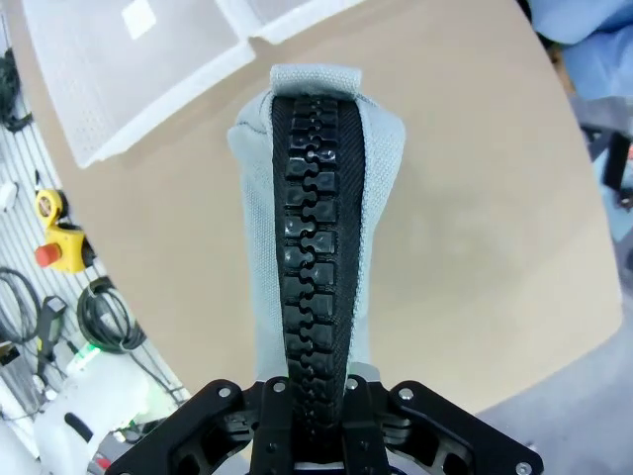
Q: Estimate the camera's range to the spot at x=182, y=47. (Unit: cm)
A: The spot at x=182, y=47 sits about 33.4 cm away.
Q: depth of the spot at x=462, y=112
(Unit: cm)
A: Estimated at 32.7 cm.
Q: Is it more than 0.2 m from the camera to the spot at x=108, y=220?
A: Yes
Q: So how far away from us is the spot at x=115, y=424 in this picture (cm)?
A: That's 51.3 cm.
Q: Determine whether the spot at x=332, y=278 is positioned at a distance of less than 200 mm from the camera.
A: Yes
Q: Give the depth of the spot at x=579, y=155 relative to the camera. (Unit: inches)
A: Roughly 12.6 in.
